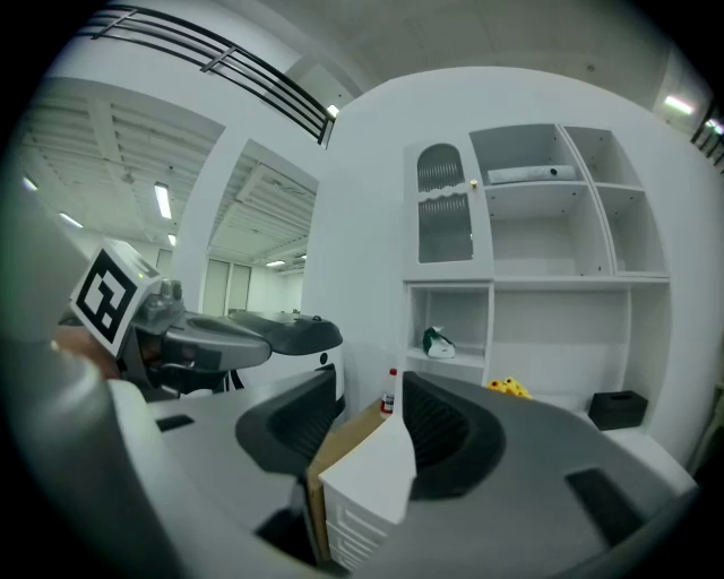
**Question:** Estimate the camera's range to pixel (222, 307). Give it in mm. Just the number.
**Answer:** 5126

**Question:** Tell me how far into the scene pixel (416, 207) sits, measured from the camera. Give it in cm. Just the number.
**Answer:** 60

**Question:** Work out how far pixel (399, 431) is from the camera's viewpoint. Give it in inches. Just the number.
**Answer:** 18

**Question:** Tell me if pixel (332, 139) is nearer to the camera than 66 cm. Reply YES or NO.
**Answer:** NO

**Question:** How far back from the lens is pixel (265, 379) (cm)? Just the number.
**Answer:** 55

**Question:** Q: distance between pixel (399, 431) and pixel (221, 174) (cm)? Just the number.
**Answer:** 171

